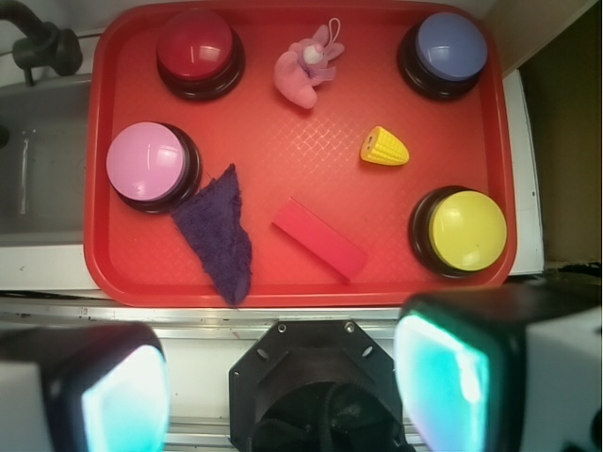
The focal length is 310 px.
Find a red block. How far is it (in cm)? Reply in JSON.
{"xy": [319, 238], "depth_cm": 28.7}
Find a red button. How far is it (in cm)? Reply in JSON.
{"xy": [196, 45], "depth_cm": 27.1}
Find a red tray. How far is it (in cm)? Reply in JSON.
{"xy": [284, 273], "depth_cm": 29.4}
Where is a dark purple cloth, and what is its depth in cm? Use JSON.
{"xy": [219, 231], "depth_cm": 28.6}
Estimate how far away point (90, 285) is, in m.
0.29
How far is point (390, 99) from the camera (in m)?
0.30
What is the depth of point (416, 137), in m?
0.30
